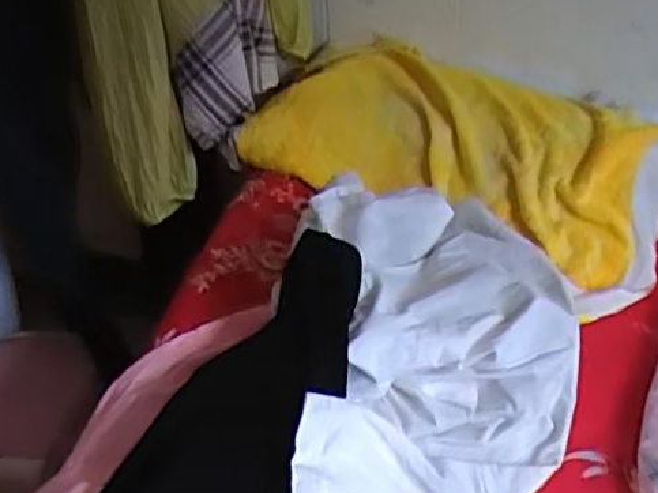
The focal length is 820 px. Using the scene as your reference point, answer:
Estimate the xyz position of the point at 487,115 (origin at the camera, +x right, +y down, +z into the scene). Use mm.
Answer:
(201, -167, 1033)

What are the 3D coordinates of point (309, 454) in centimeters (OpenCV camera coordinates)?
(-1.5, 16.2, 63.5)

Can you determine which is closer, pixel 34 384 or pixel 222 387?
pixel 222 387

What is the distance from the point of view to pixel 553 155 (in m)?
0.993

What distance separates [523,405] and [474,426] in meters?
0.052

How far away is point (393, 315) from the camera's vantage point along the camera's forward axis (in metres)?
0.752

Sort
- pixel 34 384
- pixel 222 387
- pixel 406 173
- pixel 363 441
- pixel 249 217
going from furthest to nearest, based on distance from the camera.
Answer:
pixel 34 384
pixel 406 173
pixel 249 217
pixel 222 387
pixel 363 441

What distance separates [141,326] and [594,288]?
2.459 feet

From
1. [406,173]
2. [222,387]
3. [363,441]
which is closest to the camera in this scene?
[363,441]

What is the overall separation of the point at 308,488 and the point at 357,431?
0.252ft

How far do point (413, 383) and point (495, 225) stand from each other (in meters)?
0.281

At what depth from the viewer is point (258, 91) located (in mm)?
1084

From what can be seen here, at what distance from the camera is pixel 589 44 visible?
1.054 m

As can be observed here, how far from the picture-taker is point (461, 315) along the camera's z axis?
764 millimetres

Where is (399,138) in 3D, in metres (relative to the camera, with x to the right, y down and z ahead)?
(0.096, -0.146, 1.101)

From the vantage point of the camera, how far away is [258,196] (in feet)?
3.374

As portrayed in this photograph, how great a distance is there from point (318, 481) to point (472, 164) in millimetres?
569

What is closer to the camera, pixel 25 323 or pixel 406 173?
pixel 406 173

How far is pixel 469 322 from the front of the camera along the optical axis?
30.05 inches

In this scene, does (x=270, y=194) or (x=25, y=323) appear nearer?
(x=270, y=194)

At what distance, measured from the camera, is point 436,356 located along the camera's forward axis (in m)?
0.724

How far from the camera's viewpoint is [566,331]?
2.598 ft

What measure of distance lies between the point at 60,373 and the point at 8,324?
0.116m
